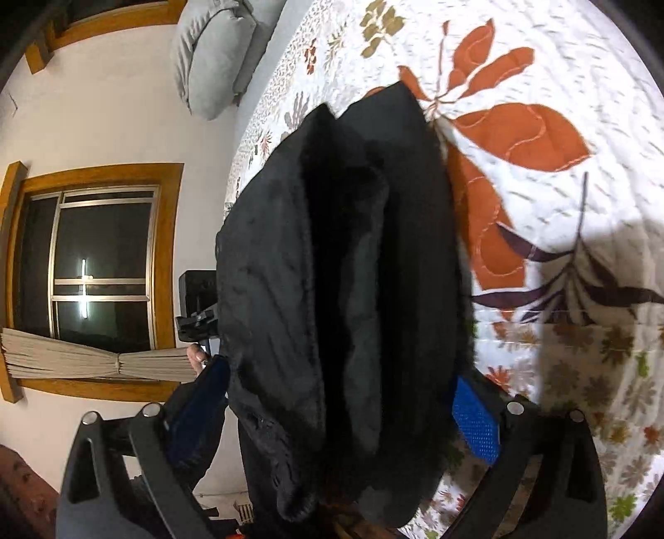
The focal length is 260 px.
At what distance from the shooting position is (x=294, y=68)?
0.388 metres

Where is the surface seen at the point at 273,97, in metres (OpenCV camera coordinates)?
(-0.151, -0.480, 0.519)

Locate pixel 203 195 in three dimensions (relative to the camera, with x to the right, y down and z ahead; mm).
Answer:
(-900, -612, 1558)

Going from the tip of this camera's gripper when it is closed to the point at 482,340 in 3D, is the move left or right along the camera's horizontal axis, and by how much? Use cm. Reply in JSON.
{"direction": "right", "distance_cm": 5.5}

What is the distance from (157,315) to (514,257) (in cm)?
182.6

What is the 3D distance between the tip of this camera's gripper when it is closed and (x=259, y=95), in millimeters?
896

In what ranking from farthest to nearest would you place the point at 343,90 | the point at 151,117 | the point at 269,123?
the point at 151,117 → the point at 269,123 → the point at 343,90

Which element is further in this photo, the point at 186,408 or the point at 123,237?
the point at 123,237

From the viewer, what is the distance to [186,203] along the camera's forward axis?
149.9 centimetres

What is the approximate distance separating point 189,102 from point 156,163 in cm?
68.6

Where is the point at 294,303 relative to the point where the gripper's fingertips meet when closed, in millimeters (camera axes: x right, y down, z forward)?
(-15, -29, -37)

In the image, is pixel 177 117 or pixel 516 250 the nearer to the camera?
pixel 516 250

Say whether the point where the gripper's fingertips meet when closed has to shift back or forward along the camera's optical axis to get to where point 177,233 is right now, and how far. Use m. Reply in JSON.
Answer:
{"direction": "forward", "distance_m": 1.345}

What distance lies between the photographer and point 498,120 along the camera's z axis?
0.065 m

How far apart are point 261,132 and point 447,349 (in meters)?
0.709

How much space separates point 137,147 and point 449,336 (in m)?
2.156

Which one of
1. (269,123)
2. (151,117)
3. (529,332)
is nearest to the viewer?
(529,332)

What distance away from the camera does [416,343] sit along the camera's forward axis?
8.7cm

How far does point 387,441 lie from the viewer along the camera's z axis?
9.0cm

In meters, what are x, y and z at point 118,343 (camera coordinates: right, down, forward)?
(-1.517, 0.434, 1.297)

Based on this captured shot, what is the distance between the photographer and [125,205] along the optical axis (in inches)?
52.27

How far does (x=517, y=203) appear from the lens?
0.066 meters

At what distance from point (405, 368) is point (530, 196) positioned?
7.6cm

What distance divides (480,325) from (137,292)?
1.907 m

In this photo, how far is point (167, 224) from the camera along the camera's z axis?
144.4 cm

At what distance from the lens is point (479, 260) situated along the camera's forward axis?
0.082 metres

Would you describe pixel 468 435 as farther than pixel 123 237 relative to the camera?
No
